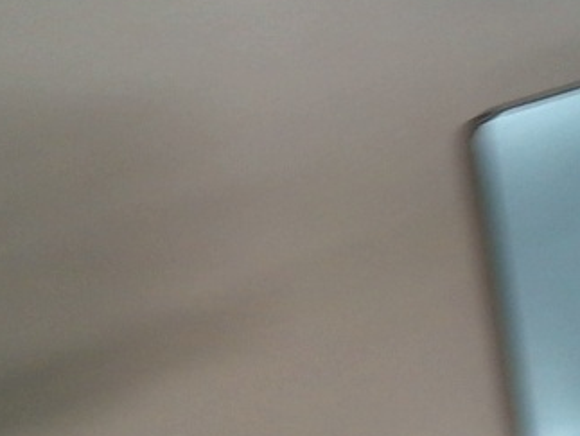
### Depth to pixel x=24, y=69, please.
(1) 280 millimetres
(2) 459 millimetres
(1) 280 millimetres

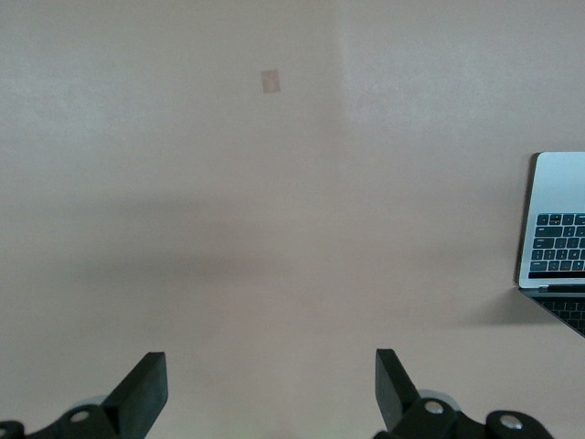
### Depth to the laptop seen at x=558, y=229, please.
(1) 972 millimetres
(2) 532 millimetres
(2) 532 millimetres

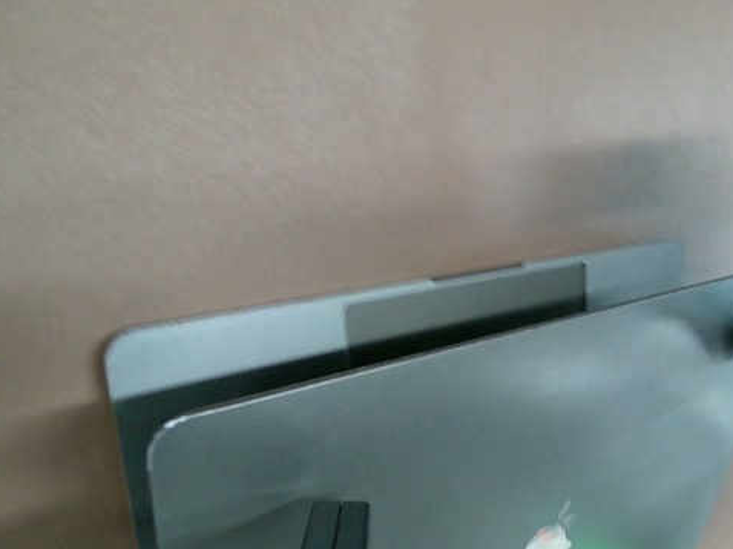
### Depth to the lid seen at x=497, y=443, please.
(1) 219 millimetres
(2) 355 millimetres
(1) 219 millimetres

